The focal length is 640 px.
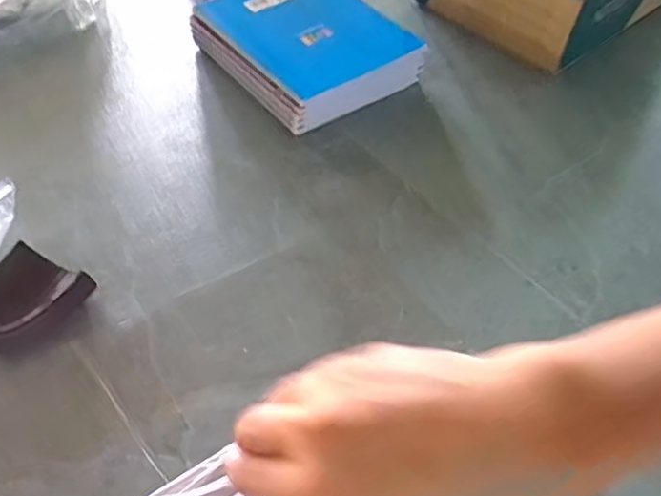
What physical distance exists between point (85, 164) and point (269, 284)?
0.290 meters

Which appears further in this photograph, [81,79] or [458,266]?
[81,79]

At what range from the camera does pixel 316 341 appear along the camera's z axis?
613 millimetres

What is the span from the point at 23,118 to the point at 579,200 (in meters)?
0.700

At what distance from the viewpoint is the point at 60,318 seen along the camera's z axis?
0.613 meters

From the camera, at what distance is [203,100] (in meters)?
0.852

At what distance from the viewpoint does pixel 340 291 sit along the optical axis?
65.9 cm

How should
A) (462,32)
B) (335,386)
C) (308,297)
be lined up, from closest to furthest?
(335,386), (308,297), (462,32)

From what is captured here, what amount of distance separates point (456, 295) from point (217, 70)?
467 millimetres

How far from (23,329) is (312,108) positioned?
417mm

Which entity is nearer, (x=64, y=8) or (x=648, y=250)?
(x=648, y=250)

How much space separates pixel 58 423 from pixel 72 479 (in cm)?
5.6

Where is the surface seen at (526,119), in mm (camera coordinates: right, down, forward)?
(248, -161, 866)

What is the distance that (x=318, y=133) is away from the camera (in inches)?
32.46

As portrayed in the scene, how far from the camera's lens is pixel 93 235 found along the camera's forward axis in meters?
0.690

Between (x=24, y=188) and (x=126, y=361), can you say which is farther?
(x=24, y=188)

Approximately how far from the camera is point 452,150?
82.8cm

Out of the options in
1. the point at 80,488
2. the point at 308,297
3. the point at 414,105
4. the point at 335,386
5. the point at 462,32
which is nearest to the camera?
the point at 335,386

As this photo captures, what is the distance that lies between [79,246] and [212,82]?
0.316 meters

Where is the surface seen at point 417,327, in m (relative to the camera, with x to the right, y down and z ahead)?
(0.083, 0.080, 0.630)

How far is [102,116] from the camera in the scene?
0.828 m

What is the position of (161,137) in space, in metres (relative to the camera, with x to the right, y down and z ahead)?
(-0.216, -0.137, 0.810)

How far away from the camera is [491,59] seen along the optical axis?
96.3 cm
